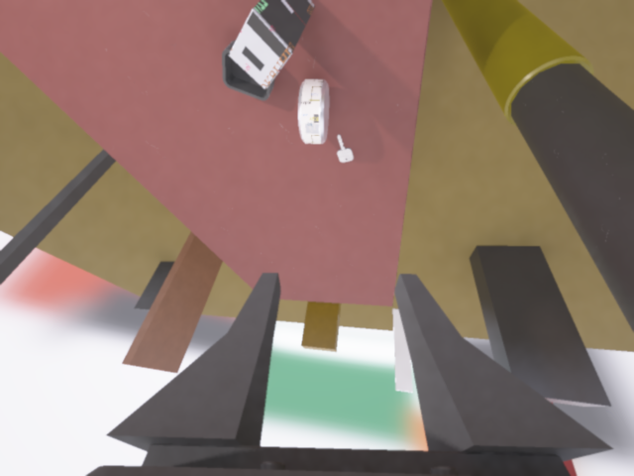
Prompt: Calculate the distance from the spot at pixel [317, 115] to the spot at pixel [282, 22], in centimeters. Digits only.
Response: 11.3

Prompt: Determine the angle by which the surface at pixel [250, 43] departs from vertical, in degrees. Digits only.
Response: 90

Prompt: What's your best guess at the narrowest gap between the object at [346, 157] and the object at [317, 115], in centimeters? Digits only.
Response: 3.5

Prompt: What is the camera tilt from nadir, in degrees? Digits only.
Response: 57

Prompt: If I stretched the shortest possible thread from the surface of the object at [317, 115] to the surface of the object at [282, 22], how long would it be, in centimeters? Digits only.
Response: 4.0

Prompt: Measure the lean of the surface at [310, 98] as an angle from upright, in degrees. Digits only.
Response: 37

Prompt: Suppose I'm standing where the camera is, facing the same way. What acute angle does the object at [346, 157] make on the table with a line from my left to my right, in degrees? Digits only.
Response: 69

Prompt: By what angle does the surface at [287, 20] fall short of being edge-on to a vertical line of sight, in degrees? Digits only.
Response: 0

